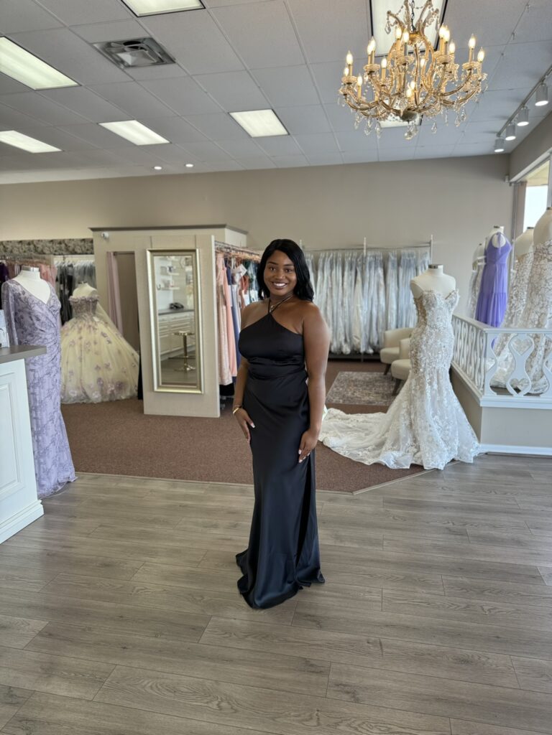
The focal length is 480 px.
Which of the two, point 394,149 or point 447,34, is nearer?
point 447,34

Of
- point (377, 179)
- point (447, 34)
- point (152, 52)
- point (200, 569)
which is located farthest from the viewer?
point (377, 179)

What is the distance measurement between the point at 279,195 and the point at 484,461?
6122 millimetres

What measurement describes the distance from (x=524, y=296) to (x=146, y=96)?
4.23 m

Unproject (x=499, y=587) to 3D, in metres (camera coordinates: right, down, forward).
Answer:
(1.04, 1.03, 2.25)

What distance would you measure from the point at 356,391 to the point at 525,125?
3917 millimetres

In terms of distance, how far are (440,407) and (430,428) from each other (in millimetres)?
206

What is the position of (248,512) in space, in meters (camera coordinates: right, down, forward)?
(-0.18, 0.92, 3.06)

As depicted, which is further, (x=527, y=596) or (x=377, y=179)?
(x=377, y=179)

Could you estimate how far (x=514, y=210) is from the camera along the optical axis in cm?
751

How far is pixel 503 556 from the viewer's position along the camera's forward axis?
8.21ft

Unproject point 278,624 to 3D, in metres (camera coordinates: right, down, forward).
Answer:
(0.01, 1.08, 2.04)

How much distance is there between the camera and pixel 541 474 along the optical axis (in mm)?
3547

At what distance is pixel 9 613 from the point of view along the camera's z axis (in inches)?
83.8

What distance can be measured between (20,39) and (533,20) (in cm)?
387

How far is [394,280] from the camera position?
7.79 m

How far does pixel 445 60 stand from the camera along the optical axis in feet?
10.3

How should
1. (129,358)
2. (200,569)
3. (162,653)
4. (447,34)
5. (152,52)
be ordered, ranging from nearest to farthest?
1. (162,653)
2. (200,569)
3. (447,34)
4. (152,52)
5. (129,358)

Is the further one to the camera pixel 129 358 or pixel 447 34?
pixel 129 358

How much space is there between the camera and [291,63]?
4219 millimetres

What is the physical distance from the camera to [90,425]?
16.6 ft

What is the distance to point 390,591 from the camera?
2240 millimetres

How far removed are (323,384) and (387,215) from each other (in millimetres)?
6809
